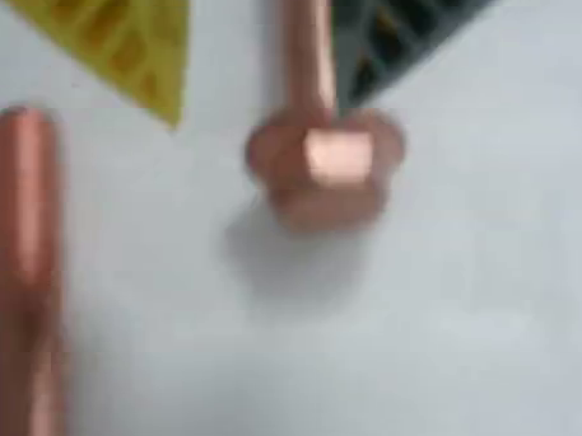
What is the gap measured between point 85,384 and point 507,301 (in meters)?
0.131

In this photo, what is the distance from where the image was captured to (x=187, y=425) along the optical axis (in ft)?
0.607

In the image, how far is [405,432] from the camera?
0.180 m

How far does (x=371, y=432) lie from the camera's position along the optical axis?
0.595 ft

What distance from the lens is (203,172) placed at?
0.530 ft

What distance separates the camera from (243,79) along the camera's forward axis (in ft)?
0.503

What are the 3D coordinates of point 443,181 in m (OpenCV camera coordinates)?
(0.041, -0.010, 0.156)

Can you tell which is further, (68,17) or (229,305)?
(229,305)

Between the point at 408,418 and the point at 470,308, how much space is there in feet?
0.136

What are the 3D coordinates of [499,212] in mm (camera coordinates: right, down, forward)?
(57, -1, 157)

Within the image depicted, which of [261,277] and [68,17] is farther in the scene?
[261,277]

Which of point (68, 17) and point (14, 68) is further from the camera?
point (14, 68)

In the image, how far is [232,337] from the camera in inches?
6.90

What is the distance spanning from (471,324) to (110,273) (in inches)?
4.23

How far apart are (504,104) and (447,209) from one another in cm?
3.1

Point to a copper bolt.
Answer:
(322, 159)

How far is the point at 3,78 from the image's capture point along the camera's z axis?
0.159 metres

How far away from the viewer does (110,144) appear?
161 millimetres
